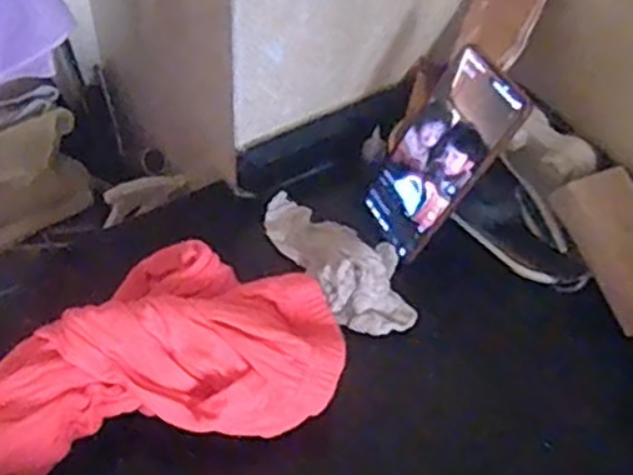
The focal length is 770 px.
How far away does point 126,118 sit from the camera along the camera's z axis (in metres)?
1.043

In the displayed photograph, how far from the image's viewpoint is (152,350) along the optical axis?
0.510 meters

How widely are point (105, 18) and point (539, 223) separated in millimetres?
604

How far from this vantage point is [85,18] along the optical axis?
0.905 metres

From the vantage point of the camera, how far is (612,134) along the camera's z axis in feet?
2.010

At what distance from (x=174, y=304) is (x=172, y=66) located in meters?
0.576

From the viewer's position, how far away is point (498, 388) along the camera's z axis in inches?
24.94

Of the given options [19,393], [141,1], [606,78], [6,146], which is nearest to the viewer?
[19,393]

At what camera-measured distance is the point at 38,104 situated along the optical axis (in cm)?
82.7

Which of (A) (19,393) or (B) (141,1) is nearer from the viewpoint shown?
(A) (19,393)

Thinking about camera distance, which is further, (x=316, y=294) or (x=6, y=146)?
(x=6, y=146)

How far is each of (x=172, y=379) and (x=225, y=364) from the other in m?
0.038

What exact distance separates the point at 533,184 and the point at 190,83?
0.540 meters

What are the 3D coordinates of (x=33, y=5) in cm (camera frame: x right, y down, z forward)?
(-24.6, -20.2, 64.1)

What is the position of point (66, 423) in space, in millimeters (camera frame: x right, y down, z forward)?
(-157, 118, 470)

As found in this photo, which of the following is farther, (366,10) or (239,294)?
(366,10)

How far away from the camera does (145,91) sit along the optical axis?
1028 mm

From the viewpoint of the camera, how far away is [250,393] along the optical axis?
0.501m

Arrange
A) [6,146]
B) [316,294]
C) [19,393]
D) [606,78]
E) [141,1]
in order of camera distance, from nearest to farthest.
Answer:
[19,393] < [316,294] < [606,78] < [6,146] < [141,1]

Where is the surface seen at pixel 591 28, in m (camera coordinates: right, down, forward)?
(0.193, -0.151, 0.608)

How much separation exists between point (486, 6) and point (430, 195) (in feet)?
0.555

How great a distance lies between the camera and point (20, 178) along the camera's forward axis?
781mm

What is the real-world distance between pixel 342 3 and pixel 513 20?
138mm
